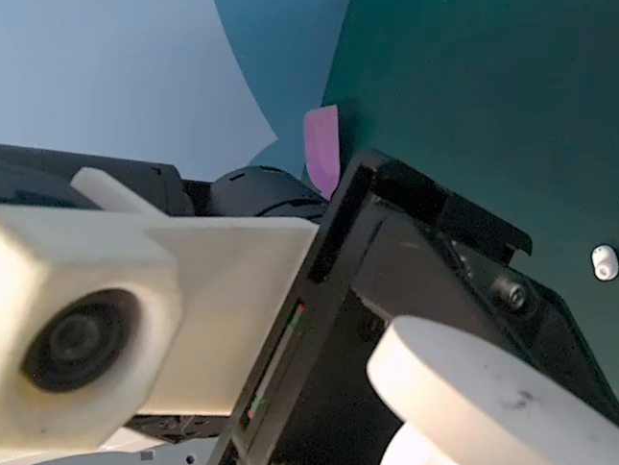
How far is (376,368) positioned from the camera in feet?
0.343

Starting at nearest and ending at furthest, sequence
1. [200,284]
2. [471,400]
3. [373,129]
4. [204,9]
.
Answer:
[471,400], [200,284], [373,129], [204,9]

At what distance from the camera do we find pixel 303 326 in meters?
0.166

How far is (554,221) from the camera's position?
0.452 metres

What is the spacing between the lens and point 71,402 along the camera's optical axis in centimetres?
12.4

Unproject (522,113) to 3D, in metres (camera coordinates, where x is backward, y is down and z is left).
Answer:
(-0.494, -0.091, -0.173)

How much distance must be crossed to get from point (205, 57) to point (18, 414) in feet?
2.241

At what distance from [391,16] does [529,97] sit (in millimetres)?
232

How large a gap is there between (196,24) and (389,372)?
27.55 inches

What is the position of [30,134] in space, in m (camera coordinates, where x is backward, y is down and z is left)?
(-0.729, -0.094, 0.265)

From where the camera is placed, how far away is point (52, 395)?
0.398ft

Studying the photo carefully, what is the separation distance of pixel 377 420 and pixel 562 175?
0.339 m

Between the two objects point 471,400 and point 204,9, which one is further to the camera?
point 204,9

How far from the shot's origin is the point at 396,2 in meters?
0.666

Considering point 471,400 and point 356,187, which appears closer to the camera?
point 471,400

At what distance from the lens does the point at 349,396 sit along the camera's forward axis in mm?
164

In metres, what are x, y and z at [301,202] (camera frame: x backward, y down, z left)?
(-0.246, -0.011, 0.000)

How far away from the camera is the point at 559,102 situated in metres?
0.460

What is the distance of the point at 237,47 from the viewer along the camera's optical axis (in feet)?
2.518

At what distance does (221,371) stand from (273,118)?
0.655 m

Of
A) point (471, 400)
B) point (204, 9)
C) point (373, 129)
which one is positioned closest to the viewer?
point (471, 400)

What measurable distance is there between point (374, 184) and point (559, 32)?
1.222ft
